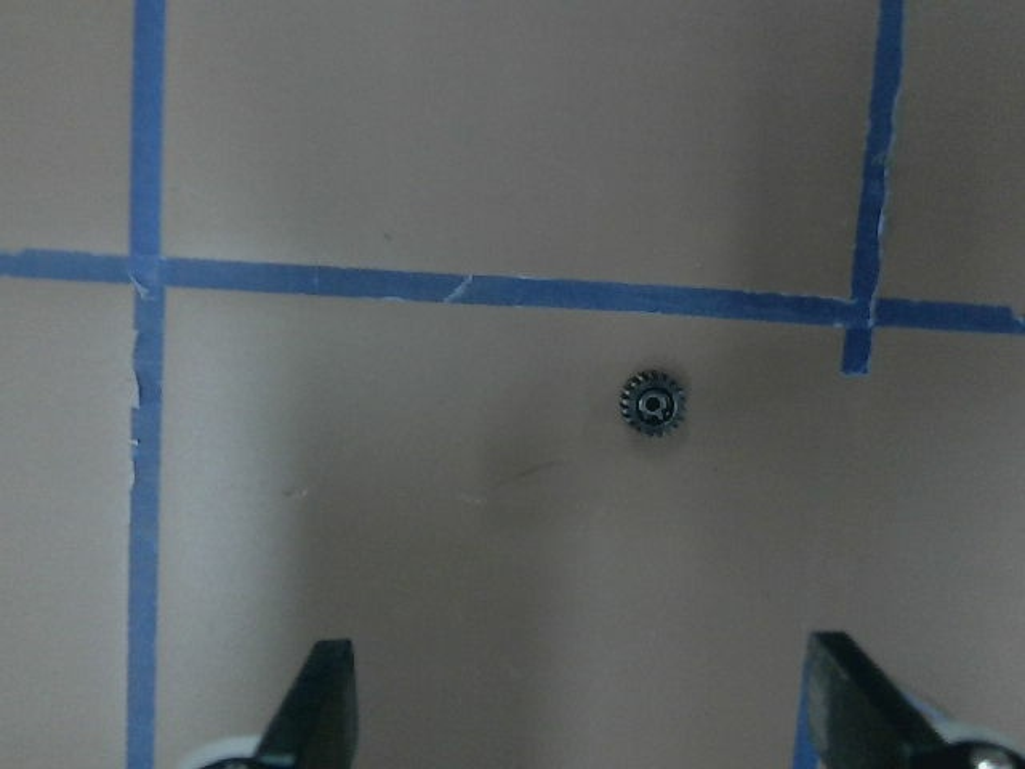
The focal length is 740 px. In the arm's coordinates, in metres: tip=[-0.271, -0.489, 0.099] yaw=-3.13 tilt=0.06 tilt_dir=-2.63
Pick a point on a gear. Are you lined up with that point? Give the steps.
Gear: at (652, 401)
Spot straight below the gripper: (539, 526)
Gap right in the image: about 0.040 m
Gap up in the image: about 0.044 m
Image right, in the arm's axes = (cos(yaw), sin(yaw)) = (cos(-3.13), sin(-3.13)) = (-1.000, -0.012)
Image up, in the arm's axes = (-sin(yaw), cos(yaw)) = (0.012, -1.000)
Move = gap right * image right + gap up * image up = 0.040 * (-1.000, -0.012) + 0.044 * (0.012, -1.000) = (-0.039, -0.044) m
Target = tip + move = (-0.271, -0.489) + (-0.039, -0.044) = (-0.310, -0.533) m
Length of the move = sqrt((-0.039)^2 + (-0.044)^2) = 0.059 m
Lined up (within 0.02 m)? 0.059 >= 0.02, so no
